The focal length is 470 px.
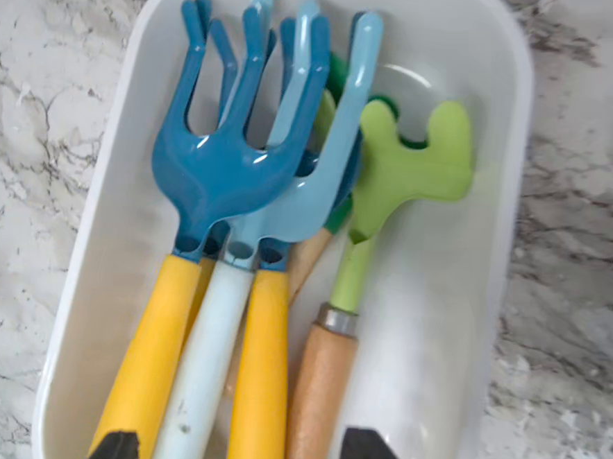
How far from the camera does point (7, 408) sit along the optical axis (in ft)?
0.794

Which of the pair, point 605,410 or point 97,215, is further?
point 605,410

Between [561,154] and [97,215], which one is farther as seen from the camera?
[561,154]

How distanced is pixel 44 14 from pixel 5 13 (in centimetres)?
2.9

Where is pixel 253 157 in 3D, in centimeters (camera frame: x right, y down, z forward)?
(-2.4, -3.0, 20.0)

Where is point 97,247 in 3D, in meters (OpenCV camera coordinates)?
(-0.091, 0.008, 0.192)

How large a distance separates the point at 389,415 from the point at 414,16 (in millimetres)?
172

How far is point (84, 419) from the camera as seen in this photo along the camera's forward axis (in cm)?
19.8

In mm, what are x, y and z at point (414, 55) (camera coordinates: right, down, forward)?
(52, -81, 239)

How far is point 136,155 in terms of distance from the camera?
205mm

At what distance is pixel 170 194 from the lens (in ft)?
0.665

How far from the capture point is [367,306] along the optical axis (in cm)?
24.4

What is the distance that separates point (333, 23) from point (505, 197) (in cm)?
10.6

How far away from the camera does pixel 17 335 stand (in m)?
0.246

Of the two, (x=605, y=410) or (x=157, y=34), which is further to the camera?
(x=605, y=410)

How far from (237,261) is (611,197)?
0.176 m

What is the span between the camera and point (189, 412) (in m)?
0.190

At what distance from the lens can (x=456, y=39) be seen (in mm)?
214

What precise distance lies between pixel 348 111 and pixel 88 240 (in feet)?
0.405

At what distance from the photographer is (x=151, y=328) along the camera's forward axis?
0.187 metres

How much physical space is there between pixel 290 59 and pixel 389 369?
0.145 metres
